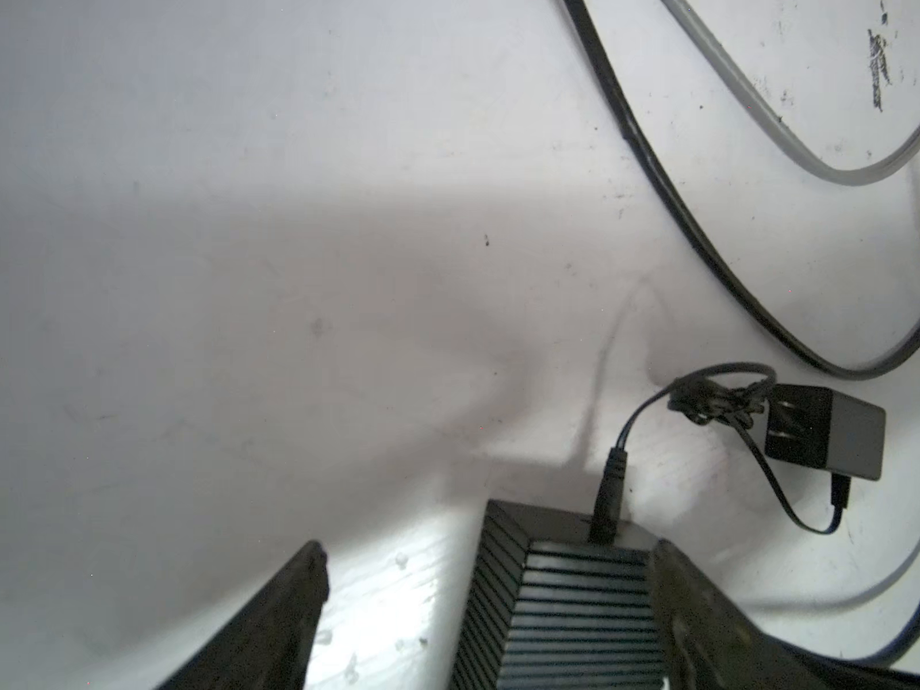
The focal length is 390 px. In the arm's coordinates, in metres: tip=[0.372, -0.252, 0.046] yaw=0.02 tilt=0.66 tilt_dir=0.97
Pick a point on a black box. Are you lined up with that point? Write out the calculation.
Black box: at (558, 626)
Where the gripper would land if lowered vertically: (437, 511)
Error right in the picture: about 0.029 m
Error up in the picture: about -0.028 m
Picture right, in the arm's axes = (cos(yaw), sin(yaw)) = (cos(0.02), sin(0.02)) = (1.000, 0.020)
Picture up, in the arm's axes = (-sin(yaw), cos(yaw)) = (-0.020, 1.000)
Move = error right * picture right + error up * picture up = 0.029 * (1.000, 0.020) + (-0.028) * (-0.020, 1.000) = (0.030, -0.027) m
Target = tip + move = (0.372, -0.252) + (0.030, -0.027) = (0.402, -0.279) m
Distance to move = sqrt(0.030^2 + (-0.027)^2) = 0.040 m
Lined up (within 0.02 m)? 0.040 >= 0.02, so no
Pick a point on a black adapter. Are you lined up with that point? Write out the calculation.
Black adapter: at (827, 429)
Where the gripper would land if lowered vertically: (437, 511)
Error right in the picture: about 0.169 m
Error up in the picture: about 0.017 m
Picture right, in the arm's axes = (cos(yaw), sin(yaw)) = (cos(0.02), sin(0.02)) = (1.000, 0.020)
Picture up, in the arm's axes = (-sin(yaw), cos(yaw)) = (-0.020, 1.000)
Move = error right * picture right + error up * picture up = 0.169 * (1.000, 0.020) + 0.017 * (-0.020, 1.000) = (0.169, 0.020) m
Target = tip + move = (0.372, -0.252) + (0.169, 0.020) = (0.541, -0.232) m
Distance to move = sqrt(0.169^2 + 0.020^2) = 0.170 m
Lined up (within 0.02 m)? 0.170 >= 0.02, so no
